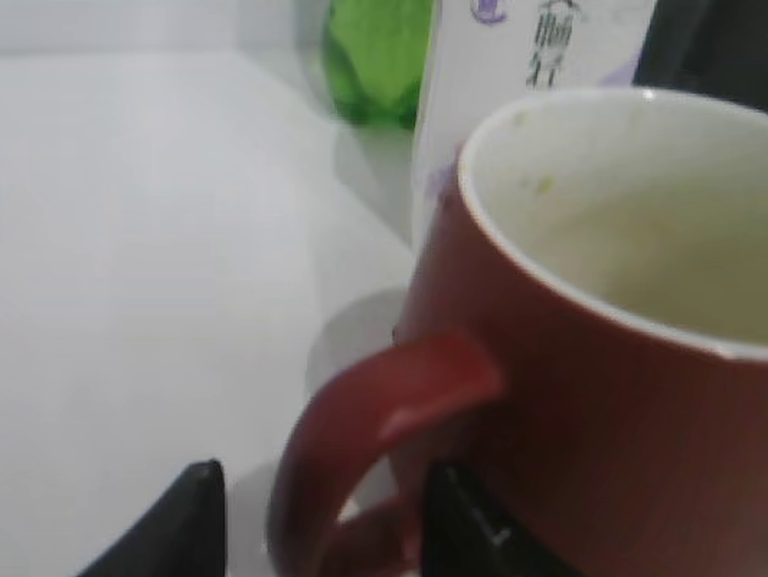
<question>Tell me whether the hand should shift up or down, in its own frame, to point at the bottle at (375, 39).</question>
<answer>Up</answer>
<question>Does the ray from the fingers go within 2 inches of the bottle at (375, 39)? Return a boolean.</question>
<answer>False</answer>
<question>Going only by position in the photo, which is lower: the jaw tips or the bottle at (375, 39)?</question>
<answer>The jaw tips</answer>
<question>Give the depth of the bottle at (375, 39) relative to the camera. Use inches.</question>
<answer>11.0 inches</answer>
